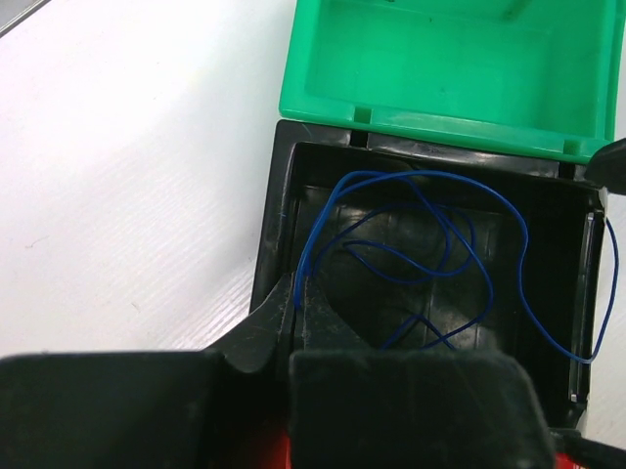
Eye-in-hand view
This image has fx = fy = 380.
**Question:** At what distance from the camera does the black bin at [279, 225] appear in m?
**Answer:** 0.156

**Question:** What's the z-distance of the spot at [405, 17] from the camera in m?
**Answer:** 0.237

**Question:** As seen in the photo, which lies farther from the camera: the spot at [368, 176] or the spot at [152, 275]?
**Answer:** spot at [152, 275]

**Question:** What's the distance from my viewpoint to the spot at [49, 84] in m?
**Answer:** 0.233

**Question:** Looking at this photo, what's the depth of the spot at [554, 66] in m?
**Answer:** 0.231

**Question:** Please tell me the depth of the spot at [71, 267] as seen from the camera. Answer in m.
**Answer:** 0.228

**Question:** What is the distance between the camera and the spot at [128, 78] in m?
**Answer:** 0.234

